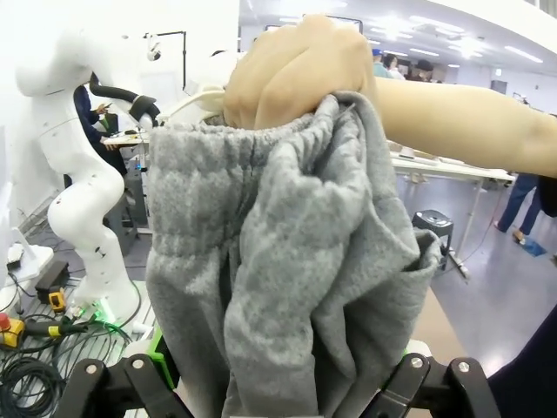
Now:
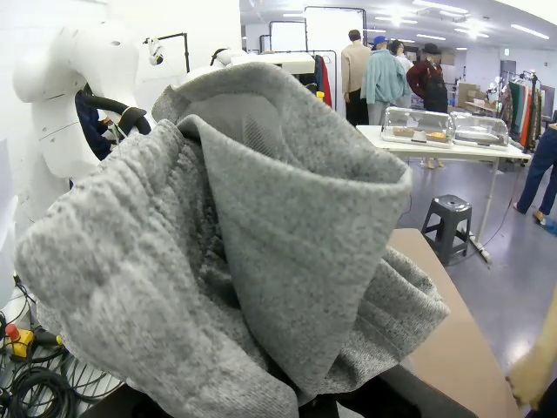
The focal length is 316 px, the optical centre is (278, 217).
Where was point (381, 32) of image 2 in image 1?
[375, 44]
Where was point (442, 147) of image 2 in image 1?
[429, 164]
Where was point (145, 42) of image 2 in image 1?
[145, 37]
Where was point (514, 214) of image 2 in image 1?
[495, 232]
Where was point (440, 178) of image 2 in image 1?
[423, 193]
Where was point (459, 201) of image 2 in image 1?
[442, 217]
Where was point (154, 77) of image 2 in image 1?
[151, 72]
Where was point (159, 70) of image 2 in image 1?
[156, 66]
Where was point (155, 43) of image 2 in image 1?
[154, 39]
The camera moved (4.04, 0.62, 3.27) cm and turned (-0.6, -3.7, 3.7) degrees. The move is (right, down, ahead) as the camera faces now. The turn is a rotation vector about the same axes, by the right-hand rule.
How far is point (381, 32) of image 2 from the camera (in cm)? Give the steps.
Match in image 1: (375, 44)
Lens distortion: too large to triangulate
Estimated depth ≈ 526.7 cm
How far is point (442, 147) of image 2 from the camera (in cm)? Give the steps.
Match in image 1: (429, 164)
Lens distortion: too large to triangulate
Estimated depth ≈ 166.5 cm
